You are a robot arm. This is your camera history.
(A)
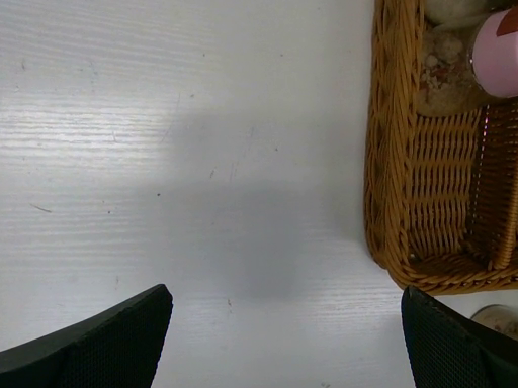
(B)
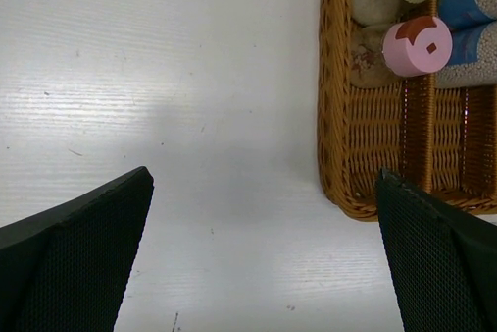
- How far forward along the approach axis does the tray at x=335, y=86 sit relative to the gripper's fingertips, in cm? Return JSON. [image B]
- {"value_cm": 17.0}
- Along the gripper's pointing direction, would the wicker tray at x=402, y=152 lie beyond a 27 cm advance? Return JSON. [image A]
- {"value": false}
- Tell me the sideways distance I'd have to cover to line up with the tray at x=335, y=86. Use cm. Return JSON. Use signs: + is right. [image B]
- {"right_cm": 5.8}
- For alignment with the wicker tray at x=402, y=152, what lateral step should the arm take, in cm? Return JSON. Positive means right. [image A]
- {"right_cm": 7.1}
